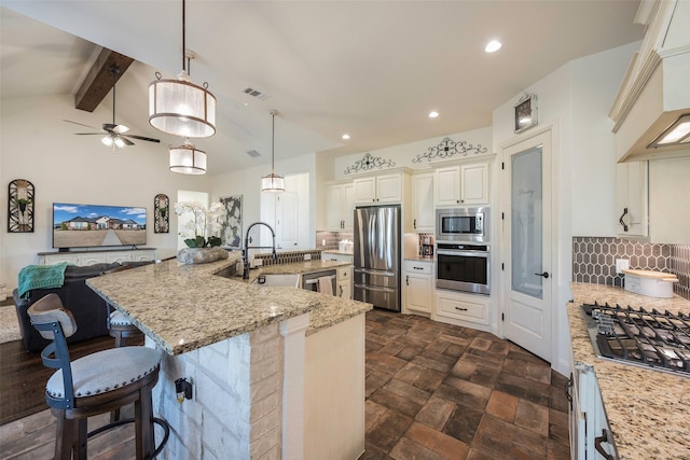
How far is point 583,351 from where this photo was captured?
1.05m

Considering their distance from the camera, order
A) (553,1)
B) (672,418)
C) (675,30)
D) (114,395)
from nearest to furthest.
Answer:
(672,418), (675,30), (114,395), (553,1)

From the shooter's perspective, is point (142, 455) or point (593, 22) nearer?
point (142, 455)

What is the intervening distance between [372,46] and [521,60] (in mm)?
1383

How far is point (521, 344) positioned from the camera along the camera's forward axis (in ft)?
9.87

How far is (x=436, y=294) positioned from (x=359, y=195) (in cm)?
209

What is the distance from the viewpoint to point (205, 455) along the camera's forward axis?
1.11 m

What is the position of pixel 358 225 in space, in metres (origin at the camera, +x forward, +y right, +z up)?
(4.70, 0.24, 0.08)

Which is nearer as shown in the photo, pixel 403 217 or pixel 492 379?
pixel 492 379

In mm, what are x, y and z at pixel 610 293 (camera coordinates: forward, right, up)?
(1917, 1903, -455)

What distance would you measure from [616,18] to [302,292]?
2.93 m

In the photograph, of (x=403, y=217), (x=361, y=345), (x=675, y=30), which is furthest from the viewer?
(x=403, y=217)

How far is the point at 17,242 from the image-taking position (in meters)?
5.24

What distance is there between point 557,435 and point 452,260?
2.24 metres

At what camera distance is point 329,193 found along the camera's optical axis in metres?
5.53

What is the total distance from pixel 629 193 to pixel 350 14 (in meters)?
2.38

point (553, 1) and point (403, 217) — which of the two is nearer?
point (553, 1)

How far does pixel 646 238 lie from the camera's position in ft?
5.48

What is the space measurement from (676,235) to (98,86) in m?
7.98

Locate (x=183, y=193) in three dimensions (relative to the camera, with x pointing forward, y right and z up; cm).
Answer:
(804, -484, 110)

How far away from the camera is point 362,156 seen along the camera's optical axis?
5.48m

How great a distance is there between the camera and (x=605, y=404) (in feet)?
2.45

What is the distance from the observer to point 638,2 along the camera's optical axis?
180 centimetres
